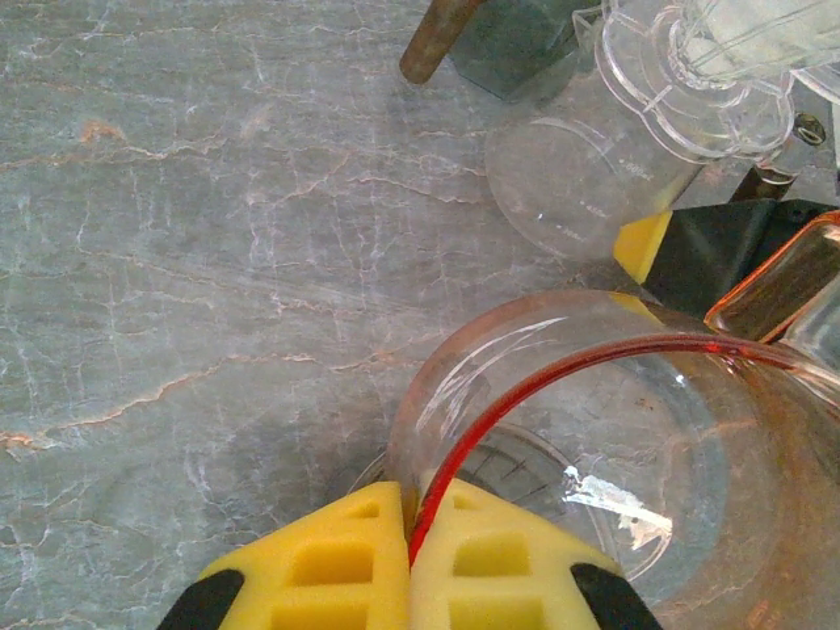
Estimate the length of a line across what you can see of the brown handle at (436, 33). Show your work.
Real size ~ 1.9 cm
Edges: (421, 23), (452, 45)
Size in the image = sqrt((452 - 421)**2 + (45 - 23)**2) = 38 px
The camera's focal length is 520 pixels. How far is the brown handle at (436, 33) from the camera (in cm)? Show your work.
Distance = focal length * real size / size in the image = 520 * 1.9 / 38 = 26.0 cm
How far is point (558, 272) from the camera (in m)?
0.304
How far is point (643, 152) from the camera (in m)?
0.225
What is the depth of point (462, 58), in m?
0.315
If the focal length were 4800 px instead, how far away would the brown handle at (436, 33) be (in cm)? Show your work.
Distance = focal length * real size / size in the image = 4800 * 1.9 / 38 = 240.0 cm
